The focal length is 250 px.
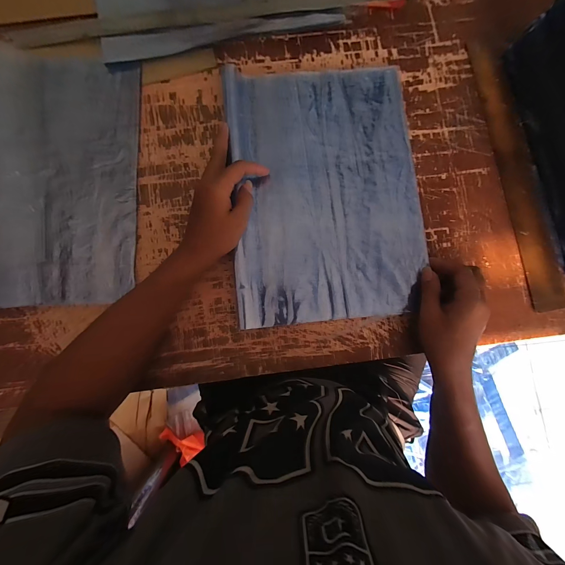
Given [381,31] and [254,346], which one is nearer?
[254,346]

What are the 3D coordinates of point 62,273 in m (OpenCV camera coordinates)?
(-0.312, -0.013, 0.360)

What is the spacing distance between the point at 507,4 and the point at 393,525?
78.8 centimetres

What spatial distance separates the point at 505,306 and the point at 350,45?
1.543 ft

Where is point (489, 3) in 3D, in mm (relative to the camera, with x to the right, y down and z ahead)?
(379, -511, 465)

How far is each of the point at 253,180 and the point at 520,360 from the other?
1.59 meters

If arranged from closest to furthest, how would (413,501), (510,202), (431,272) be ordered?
(413,501) < (431,272) < (510,202)

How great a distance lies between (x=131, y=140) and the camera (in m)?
0.38

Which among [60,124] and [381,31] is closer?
[60,124]

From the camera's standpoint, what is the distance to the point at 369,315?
35.9 centimetres

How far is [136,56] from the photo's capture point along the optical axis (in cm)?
38.7

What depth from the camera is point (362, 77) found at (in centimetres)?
38.8

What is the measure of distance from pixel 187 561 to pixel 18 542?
0.405ft

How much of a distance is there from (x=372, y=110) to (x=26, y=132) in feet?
1.64

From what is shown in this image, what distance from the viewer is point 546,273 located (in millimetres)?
368

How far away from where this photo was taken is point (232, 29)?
395 millimetres

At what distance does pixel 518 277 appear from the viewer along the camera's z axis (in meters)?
0.38

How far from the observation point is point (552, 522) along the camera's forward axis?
129.5 centimetres

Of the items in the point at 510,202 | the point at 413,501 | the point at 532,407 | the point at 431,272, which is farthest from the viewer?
the point at 532,407

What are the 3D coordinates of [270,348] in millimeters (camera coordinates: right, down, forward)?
(-17, 96, 367)

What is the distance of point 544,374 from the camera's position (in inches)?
48.24

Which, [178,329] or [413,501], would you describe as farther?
[178,329]

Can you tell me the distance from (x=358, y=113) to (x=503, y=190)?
0.826 feet
